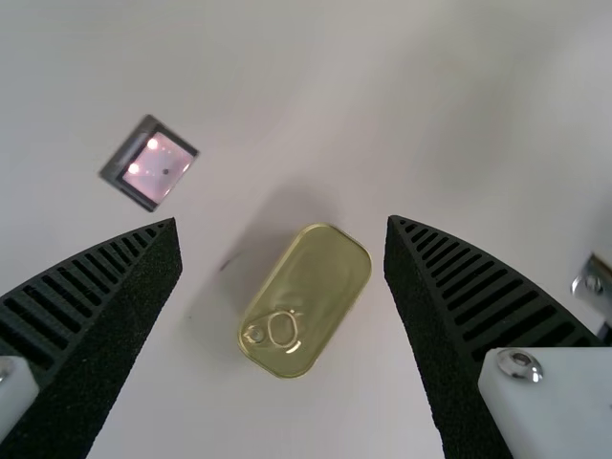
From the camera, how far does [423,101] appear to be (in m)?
0.308

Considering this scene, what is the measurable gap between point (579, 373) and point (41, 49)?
0.370 m

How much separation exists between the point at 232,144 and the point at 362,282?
14.4cm

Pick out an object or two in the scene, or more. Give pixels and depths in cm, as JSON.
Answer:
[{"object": "gold-lidded can", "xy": [330, 277], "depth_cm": 25.8}]

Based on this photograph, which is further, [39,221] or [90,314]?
[39,221]

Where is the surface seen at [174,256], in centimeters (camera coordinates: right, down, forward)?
(-4.7, 1.2, 13.2)

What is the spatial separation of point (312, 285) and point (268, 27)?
209 mm

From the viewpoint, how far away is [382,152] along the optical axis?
0.302 meters

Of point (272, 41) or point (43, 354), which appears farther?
point (272, 41)

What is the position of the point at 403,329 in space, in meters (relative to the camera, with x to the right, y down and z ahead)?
(0.077, 0.084, 0.295)

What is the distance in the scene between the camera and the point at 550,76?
320mm

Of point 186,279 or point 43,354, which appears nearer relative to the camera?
point 43,354

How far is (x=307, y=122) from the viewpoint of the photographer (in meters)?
0.298

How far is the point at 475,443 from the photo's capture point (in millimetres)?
69

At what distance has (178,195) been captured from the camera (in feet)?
0.934

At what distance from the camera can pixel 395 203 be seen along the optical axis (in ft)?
0.985

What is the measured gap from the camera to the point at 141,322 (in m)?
0.108

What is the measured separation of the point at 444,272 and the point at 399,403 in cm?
23.4
